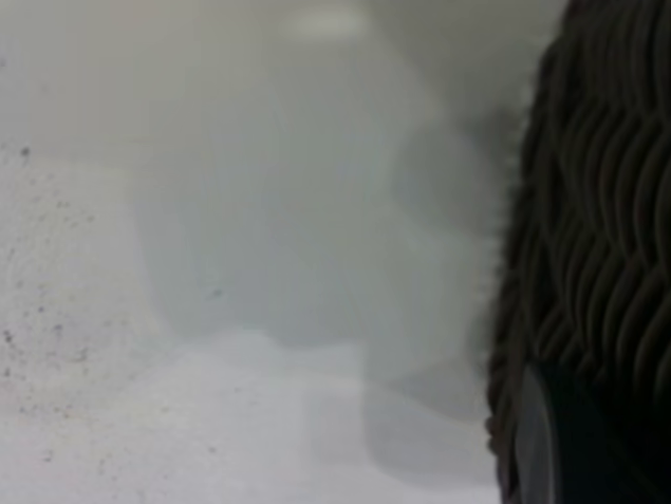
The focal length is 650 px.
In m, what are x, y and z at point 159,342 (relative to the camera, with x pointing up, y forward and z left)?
(-0.024, 0.168, 0.046)

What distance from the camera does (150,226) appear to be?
0.156 m

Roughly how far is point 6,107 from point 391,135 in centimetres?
8.6

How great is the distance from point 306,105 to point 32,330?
0.086 meters

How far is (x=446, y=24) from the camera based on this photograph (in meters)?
0.154

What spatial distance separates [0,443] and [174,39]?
0.112 m

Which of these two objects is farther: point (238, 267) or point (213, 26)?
point (238, 267)

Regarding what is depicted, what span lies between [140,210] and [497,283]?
0.100 metres

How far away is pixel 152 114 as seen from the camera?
0.146 m

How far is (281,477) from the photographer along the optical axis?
0.195 meters

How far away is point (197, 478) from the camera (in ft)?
0.616

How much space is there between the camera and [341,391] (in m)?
0.188

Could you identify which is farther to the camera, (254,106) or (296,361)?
(296,361)

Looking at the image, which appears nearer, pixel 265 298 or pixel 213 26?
pixel 213 26

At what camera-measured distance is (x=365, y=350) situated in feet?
0.604

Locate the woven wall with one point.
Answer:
(599,231)

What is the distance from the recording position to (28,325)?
0.158 m

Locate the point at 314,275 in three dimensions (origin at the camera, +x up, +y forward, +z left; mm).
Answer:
(-6, 172, 6)
